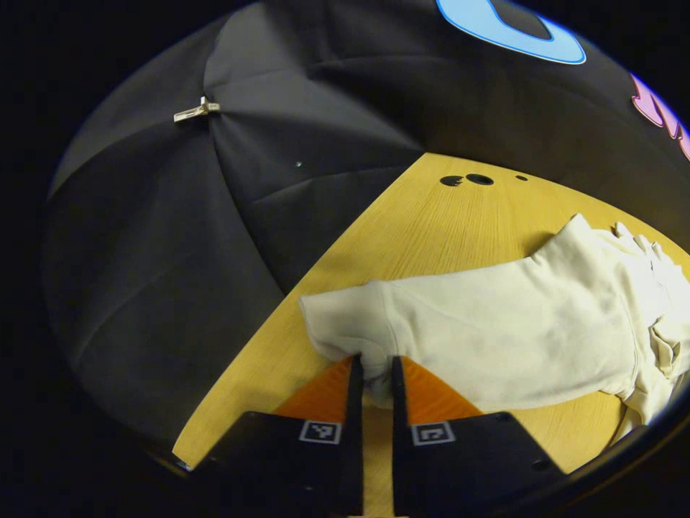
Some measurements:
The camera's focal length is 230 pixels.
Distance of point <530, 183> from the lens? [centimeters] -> Around 32.9 centimeters.
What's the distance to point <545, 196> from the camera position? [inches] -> About 11.3 inches from the camera.
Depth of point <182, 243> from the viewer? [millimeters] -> 408 millimeters or so.
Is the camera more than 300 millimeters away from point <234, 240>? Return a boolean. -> true
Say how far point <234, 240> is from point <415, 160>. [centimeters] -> Approximately 47.4 centimeters.
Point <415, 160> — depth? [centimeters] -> Maybe 48.0 centimeters.
